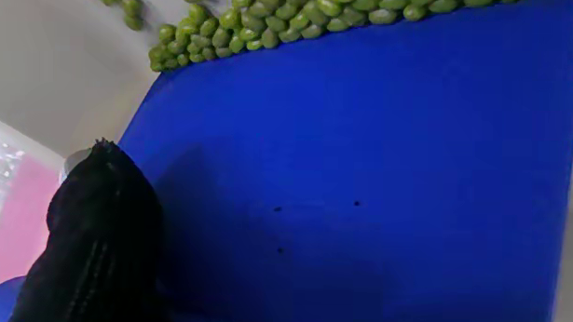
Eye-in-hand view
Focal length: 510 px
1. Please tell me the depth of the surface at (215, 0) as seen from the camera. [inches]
Around 5.4 in.
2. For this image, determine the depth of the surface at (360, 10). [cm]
Depth: 12.0 cm.
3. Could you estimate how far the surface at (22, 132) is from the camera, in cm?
About 14.3 cm.
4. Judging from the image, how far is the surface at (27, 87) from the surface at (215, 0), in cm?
Around 6.1 cm.
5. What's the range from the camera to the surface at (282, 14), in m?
It's about 0.130 m away.
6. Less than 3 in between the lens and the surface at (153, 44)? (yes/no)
No
